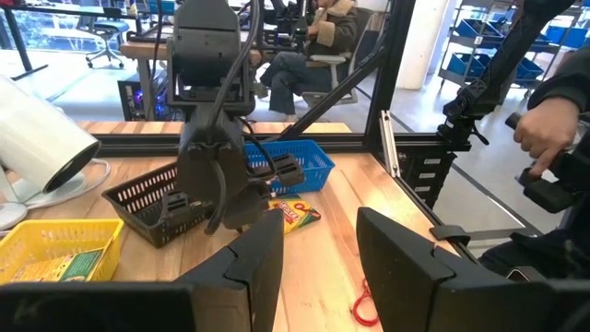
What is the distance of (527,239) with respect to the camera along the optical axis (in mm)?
847

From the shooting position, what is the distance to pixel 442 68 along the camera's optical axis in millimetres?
4135

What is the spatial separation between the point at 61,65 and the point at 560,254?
528.6 cm

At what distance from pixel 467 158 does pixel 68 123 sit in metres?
3.00

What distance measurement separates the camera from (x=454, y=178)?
94.11 inches

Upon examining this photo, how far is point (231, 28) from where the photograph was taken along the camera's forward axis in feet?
0.96

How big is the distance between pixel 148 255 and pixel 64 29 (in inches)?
186.02

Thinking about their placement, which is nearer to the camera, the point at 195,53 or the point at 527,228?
the point at 195,53

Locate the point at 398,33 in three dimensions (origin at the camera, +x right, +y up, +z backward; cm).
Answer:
(20.2, 26.8, -58.8)

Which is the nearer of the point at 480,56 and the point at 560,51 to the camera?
the point at 480,56

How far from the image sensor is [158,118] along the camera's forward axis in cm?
208.4

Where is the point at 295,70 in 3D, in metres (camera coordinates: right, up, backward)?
(-0.010, 0.695, -2.111)

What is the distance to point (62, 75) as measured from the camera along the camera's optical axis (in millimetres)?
3667

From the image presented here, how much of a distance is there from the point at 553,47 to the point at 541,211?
3.94 metres

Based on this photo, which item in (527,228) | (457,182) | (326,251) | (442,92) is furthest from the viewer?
(442,92)

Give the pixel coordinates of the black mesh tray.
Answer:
[148, 207]

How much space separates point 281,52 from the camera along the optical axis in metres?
2.08

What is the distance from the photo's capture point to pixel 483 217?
196.0cm
